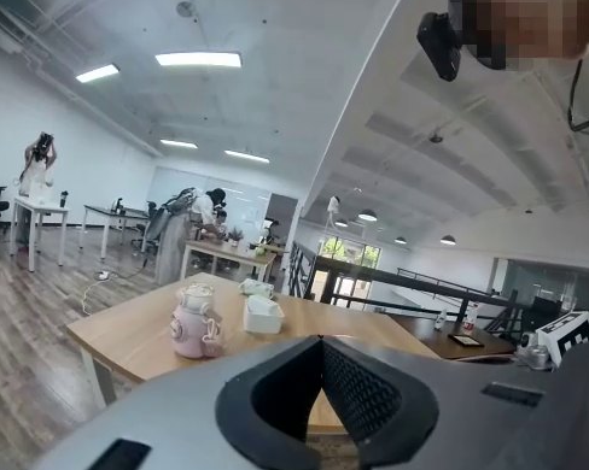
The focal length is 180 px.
> What's the z-distance of the holder near (261,319) from the camera in metres?
0.55
> the camera and point (252,291) less than 0.7 m apart?
nope
> Report the depth value at point (292,128). (Unit: metres)
4.26
> Find the depth of point (215,352). (Unit: metres)
0.37
